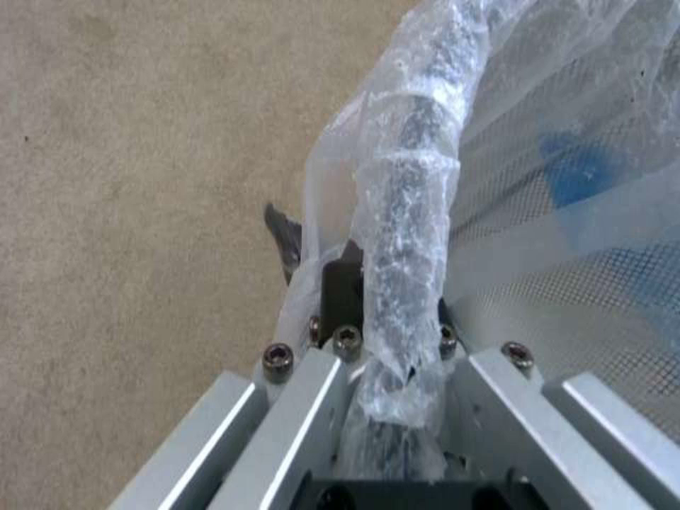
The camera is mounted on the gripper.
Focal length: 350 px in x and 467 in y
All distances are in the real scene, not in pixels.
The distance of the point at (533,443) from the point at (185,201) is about 45 cm.
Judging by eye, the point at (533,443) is 7 cm from the camera.
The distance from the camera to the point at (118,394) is 35 cm.
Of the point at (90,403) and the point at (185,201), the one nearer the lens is the point at (90,403).
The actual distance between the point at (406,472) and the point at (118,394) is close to 37 cm.
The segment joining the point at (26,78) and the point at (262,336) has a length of 42 cm.
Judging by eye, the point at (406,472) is 9 cm from the camera.
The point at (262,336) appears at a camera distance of 41 cm.
